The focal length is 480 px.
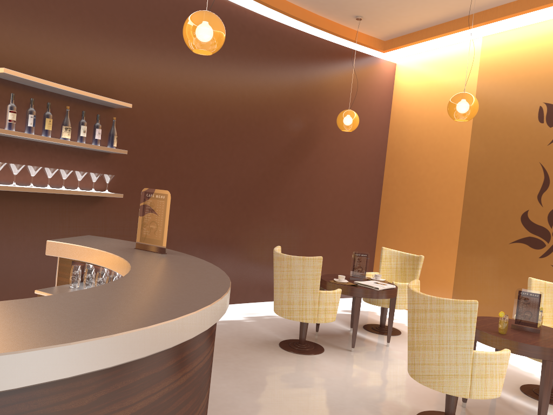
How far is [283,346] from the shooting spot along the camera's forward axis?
16.3 feet

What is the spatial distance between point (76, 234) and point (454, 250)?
15.1ft

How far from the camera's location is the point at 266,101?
20.4 ft

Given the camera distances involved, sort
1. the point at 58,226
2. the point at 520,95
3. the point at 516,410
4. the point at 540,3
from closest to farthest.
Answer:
the point at 516,410 < the point at 58,226 < the point at 540,3 < the point at 520,95

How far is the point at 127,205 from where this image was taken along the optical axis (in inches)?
196

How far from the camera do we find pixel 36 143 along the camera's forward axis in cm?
410

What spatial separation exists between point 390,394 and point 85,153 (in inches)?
137

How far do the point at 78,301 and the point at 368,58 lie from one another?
6.38m

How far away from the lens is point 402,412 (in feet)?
12.1

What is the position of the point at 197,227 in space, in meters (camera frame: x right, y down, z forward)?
(-0.94, 0.24, 5.69)

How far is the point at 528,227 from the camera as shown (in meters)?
5.48

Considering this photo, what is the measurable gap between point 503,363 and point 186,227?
3.59 metres

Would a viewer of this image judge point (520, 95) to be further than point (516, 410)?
Yes

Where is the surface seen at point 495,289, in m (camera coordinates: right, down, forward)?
(2.64, 0.99, 5.77)

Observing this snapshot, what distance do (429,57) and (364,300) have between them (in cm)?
365

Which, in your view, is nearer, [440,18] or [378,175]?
[440,18]

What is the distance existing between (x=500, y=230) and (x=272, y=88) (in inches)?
132

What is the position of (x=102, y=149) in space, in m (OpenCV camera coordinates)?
(-1.59, -0.53, 4.38)

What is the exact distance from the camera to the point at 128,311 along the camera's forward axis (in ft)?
5.52

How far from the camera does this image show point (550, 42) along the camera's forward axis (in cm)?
543

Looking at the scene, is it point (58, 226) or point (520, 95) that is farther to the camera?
point (520, 95)

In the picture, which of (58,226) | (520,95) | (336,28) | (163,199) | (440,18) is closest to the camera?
(163,199)

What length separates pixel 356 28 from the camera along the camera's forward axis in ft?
22.1
